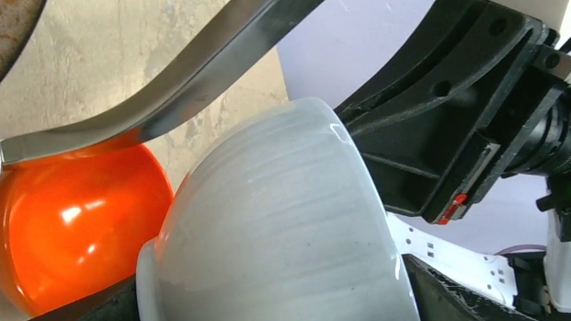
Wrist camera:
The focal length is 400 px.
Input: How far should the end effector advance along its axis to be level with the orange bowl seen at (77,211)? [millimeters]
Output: 63
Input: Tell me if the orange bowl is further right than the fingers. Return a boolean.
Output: false
